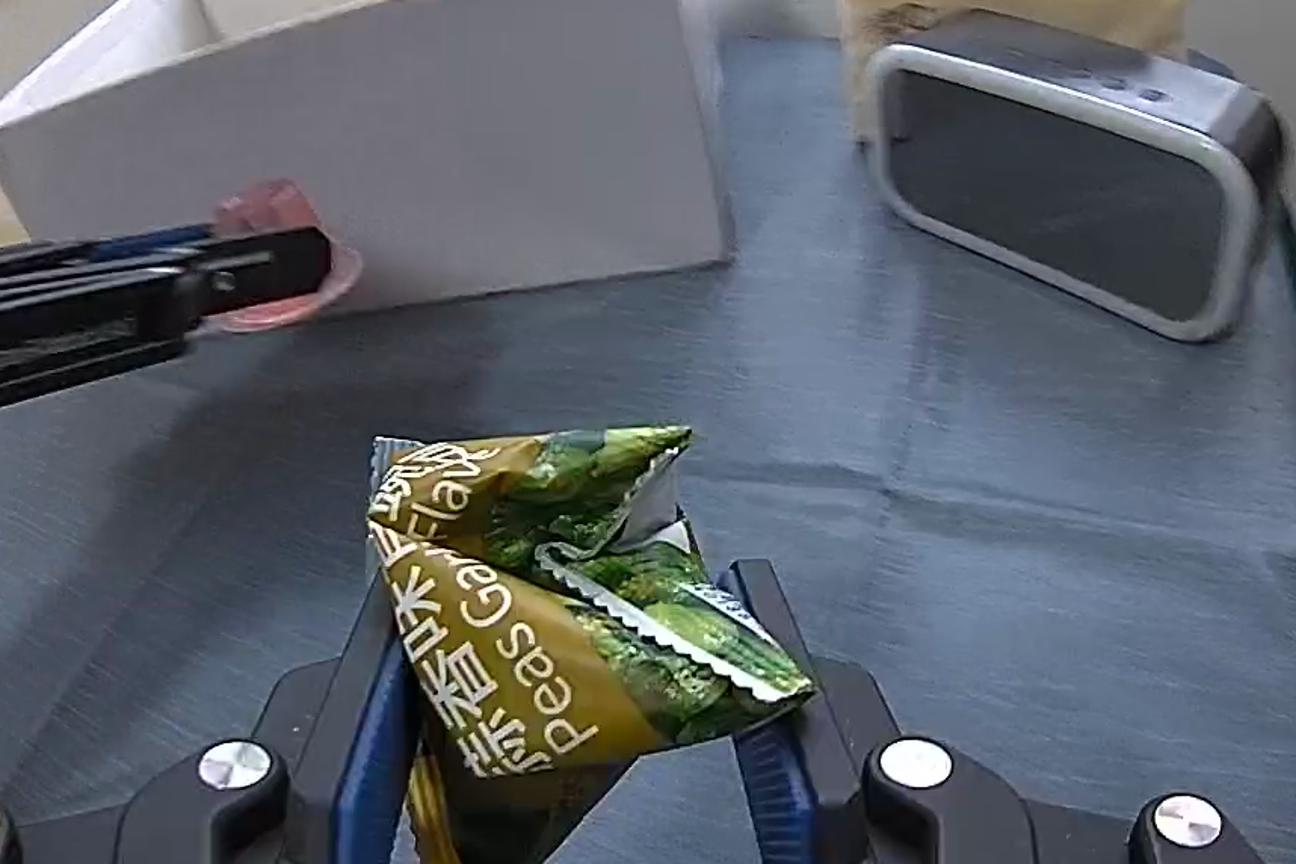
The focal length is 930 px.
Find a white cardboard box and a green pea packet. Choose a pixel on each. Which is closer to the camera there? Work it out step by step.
White cardboard box: at (478, 65), depth: about 27.9 cm
Green pea packet: at (570, 638), depth: about 9.2 cm
Comparison: 9.2 < 27.9
Closer to the camera: green pea packet
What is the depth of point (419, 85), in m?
0.286
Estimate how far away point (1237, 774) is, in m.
0.146
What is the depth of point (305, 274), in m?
0.240
